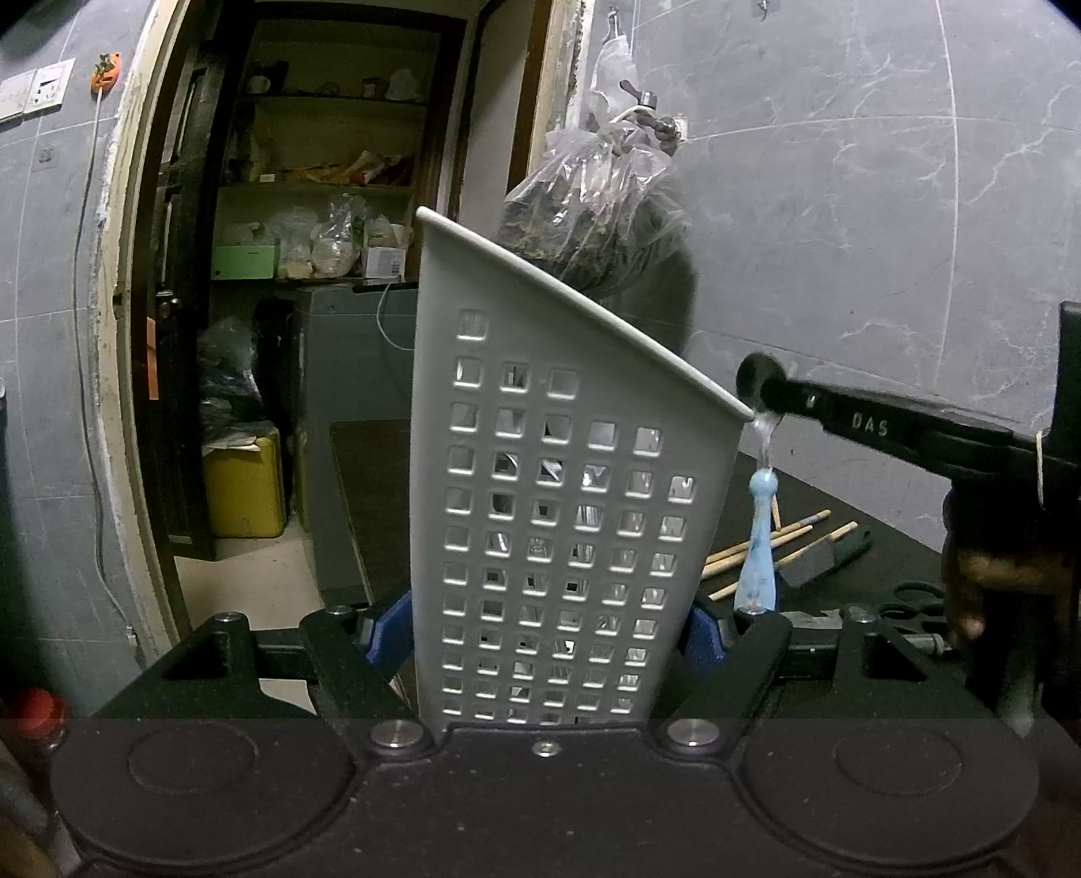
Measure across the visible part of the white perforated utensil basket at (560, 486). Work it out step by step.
True span ≈ 6.5 cm
Opposite edges: (411, 468), (728, 481)
Apparent span = √((728 − 411)² + (481 − 468)²) = 317 px
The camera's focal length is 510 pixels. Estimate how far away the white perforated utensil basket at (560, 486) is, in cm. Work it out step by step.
Distance = focal length × true span ÷ apparent span = 510 × 6.5 ÷ 317 = 10.5 cm
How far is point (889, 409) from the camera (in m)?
0.15
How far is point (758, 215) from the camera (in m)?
0.55
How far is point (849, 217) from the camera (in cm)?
43.4
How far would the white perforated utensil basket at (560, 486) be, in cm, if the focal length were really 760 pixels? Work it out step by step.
Distance = focal length × true span ÷ apparent span = 760 × 6.5 ÷ 317 = 15.6 cm
